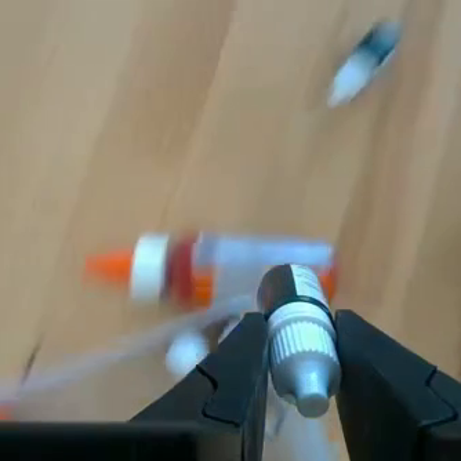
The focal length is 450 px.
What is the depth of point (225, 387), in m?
0.068
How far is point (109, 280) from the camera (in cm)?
23.3
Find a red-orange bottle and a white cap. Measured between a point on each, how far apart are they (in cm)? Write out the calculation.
Red-orange bottle: pixel (199, 268), depth ≈ 20.8 cm
White cap: pixel (152, 246), depth ≈ 21.7 cm
Gap across the image ≈ 2.6 cm
Depth gap = 21.7 - 20.8 = 0.9 cm
Straight-line distance = √(gap across the image² + depth gap²) = √(2.6² + 0.9²) = 2.8 cm
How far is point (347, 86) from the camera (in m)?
0.244
